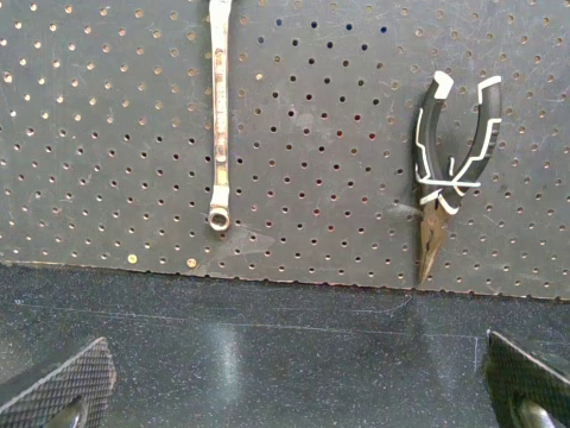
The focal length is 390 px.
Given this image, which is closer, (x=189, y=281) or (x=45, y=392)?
(x=45, y=392)

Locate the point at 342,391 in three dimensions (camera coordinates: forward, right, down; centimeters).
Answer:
(25.0, 3.8, 11.6)

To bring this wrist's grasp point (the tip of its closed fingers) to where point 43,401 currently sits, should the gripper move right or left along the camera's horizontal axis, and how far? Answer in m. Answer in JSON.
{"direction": "left", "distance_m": 0.049}

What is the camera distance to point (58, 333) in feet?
0.918

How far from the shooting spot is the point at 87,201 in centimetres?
32.5

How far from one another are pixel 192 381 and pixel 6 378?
4.69 inches

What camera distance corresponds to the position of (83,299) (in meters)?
0.311

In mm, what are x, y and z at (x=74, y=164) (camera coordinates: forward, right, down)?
(316, -173, -41)

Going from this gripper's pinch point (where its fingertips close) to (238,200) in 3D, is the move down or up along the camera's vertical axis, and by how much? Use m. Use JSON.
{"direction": "up", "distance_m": 0.047}

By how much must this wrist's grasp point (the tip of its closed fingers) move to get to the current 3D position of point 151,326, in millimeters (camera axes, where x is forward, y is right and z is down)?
(194, -102, 49)

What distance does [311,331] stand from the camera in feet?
0.962

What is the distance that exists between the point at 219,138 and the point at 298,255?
0.385 feet

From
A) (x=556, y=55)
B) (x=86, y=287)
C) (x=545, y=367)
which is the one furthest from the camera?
(x=86, y=287)

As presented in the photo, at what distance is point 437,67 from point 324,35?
8.8 centimetres

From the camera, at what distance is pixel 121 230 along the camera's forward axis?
331mm

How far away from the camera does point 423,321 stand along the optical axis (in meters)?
0.306

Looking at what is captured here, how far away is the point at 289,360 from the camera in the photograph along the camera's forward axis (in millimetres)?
270

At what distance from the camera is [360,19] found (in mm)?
281

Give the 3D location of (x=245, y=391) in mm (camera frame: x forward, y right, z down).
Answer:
(248, -26, 115)

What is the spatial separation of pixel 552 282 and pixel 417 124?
0.185 meters

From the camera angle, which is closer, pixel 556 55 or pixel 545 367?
pixel 545 367

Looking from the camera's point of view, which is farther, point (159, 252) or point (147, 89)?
point (159, 252)

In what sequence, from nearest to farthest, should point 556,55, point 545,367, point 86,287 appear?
point 545,367 → point 556,55 → point 86,287

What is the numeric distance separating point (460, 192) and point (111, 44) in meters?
0.282

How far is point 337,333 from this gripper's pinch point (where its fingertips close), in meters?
0.208

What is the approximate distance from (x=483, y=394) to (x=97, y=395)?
25.0 centimetres

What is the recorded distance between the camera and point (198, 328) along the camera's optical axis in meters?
0.291
